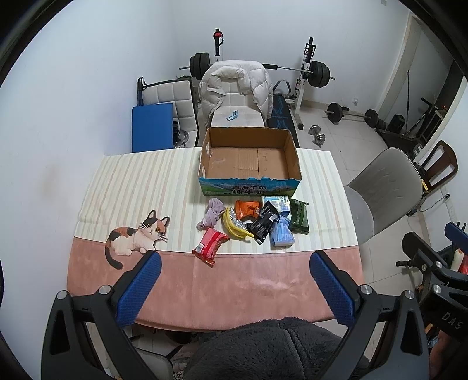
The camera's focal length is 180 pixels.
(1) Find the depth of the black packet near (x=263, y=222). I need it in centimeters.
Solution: 55.0 cm.
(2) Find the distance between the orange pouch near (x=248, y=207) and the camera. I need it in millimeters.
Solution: 576 mm.
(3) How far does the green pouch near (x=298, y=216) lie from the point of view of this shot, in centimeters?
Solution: 55.7 cm.
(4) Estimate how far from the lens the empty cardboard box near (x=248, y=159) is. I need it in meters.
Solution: 0.714 m.
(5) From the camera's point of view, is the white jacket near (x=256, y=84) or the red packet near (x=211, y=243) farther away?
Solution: The white jacket.
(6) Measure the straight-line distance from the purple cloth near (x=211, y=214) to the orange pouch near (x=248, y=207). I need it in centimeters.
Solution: 11.8 cm.
